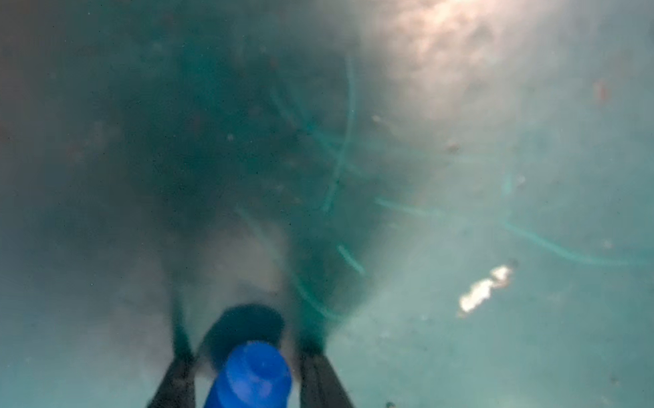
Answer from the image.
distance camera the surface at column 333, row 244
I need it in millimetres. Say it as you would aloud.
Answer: eighty millimetres
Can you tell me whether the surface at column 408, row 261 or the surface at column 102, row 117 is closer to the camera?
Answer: the surface at column 102, row 117
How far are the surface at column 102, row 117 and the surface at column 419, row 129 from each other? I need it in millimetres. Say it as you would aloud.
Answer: forty-six millimetres
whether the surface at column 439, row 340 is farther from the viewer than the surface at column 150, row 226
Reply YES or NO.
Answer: YES
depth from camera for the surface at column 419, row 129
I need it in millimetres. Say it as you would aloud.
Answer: sixty-eight millimetres
